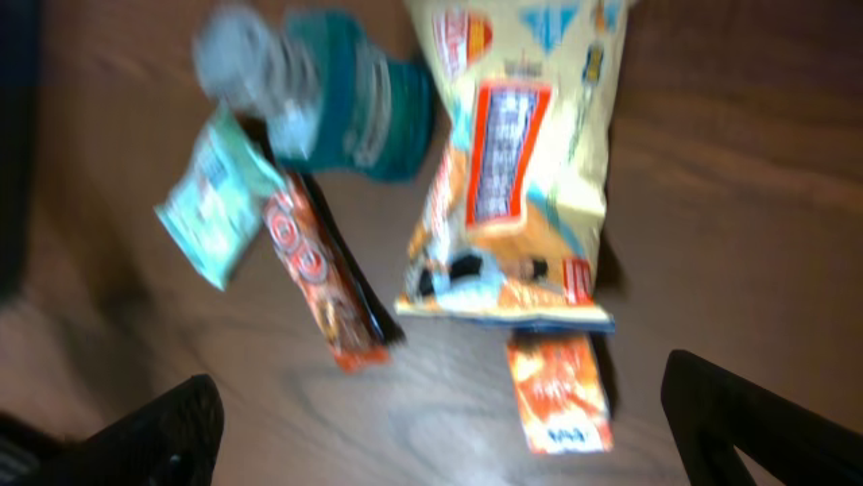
the teal packet located at 208,215 real width: 0.07 meters.
farther from lens, the teal packet located at 208,215 or the chips bag located at 522,54: The teal packet.
